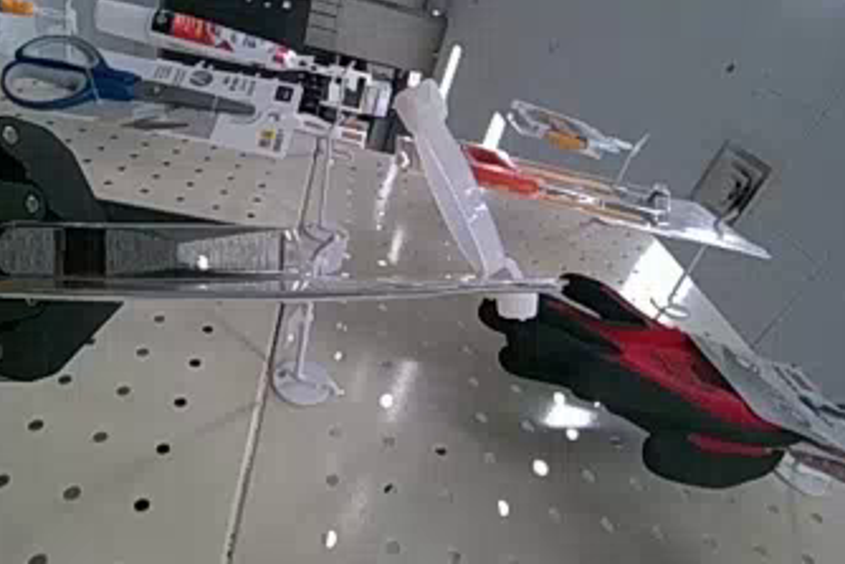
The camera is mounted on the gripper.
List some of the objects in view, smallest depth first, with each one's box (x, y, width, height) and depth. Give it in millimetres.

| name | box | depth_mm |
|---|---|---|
| red black glove | [481, 276, 318, 212] | 243 |
| white plastic hook | [273, 303, 71, 104] | 308 |
| blue scissors | [0, 35, 256, 81] | 380 |

